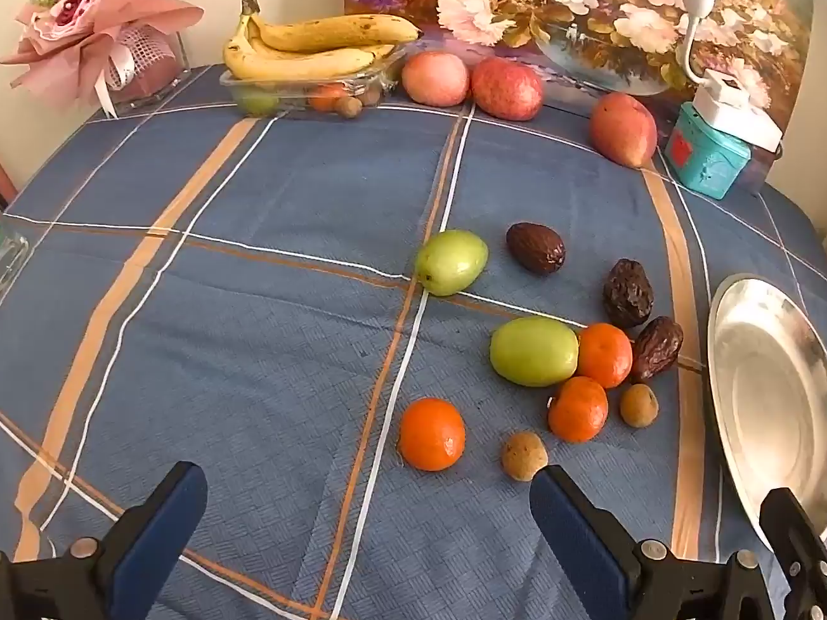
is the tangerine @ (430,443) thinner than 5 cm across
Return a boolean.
true
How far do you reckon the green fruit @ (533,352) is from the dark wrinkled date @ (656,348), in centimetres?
8.9 cm
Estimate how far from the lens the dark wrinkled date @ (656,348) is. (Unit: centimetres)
18.8 cm
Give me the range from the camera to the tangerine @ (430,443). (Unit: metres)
0.176 m
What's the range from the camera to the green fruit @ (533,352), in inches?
7.5 in
